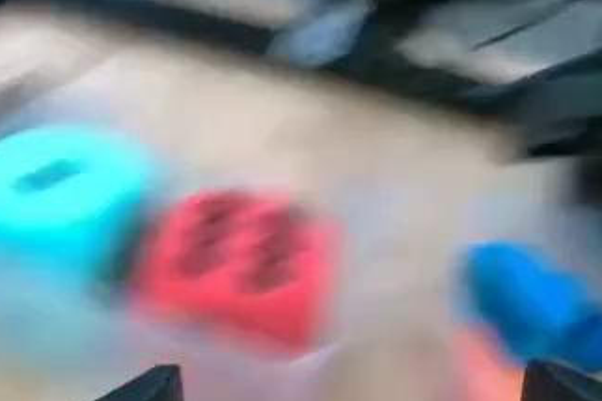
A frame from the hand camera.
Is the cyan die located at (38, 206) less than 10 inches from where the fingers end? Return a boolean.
True
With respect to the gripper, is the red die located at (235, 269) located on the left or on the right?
left
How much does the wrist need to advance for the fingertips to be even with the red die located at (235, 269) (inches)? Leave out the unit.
5.7
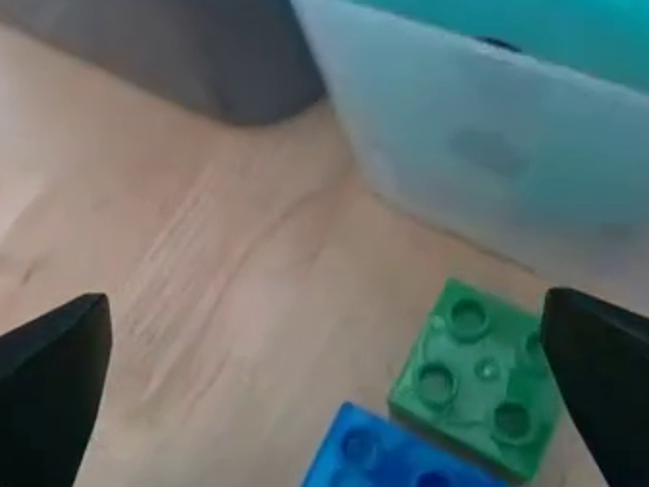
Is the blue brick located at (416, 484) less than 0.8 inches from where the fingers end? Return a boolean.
False
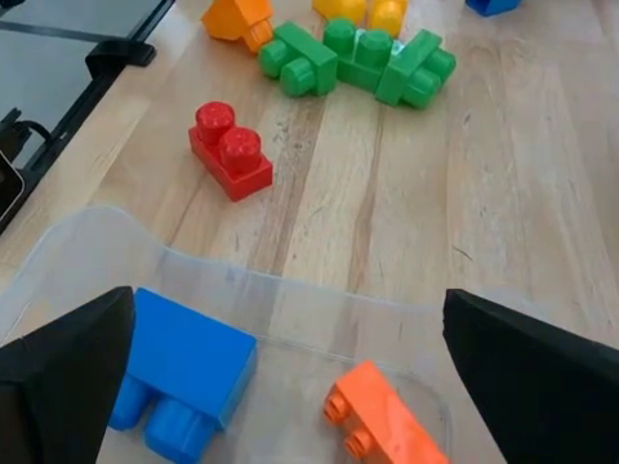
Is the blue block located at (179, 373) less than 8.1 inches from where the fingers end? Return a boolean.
True
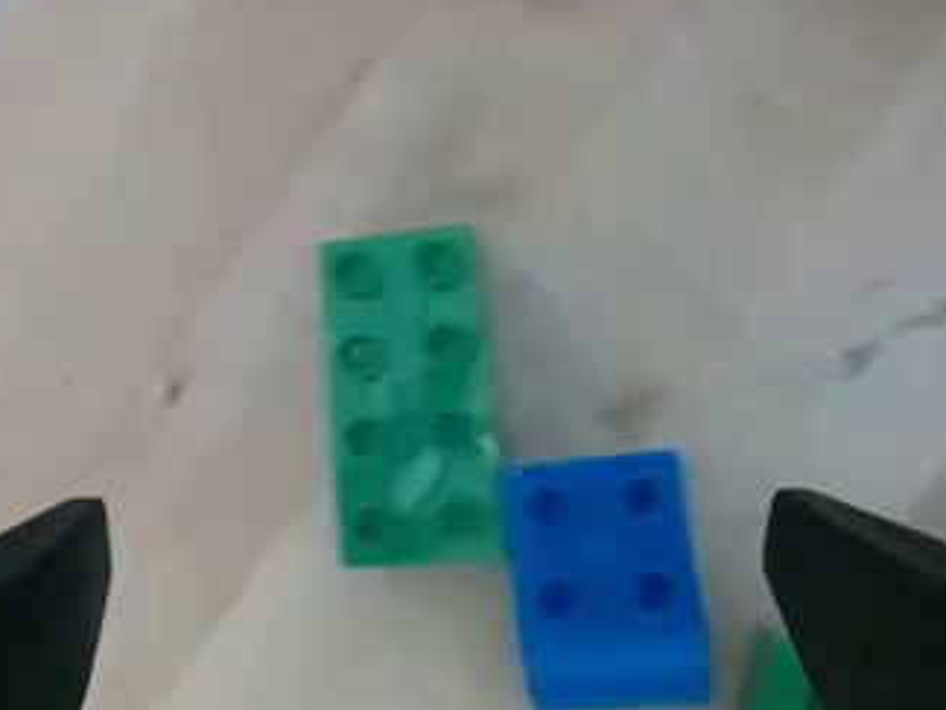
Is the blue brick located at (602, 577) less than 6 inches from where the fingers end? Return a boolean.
True
